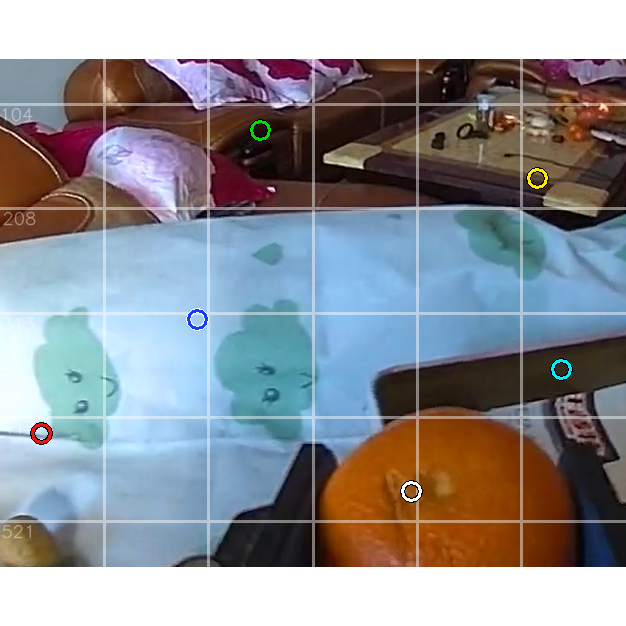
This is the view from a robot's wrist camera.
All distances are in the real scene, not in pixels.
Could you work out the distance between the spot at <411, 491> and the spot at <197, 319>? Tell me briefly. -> 0.184 metres or so.
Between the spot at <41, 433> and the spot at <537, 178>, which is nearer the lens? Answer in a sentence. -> The closer one is the spot at <41, 433>.
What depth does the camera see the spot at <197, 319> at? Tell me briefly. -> Approximately 0.260 metres.
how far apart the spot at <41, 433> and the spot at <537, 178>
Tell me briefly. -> Approximately 1.451 metres.
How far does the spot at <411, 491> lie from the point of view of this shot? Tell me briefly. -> Around 0.091 metres.
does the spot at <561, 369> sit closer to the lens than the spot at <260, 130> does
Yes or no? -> Yes
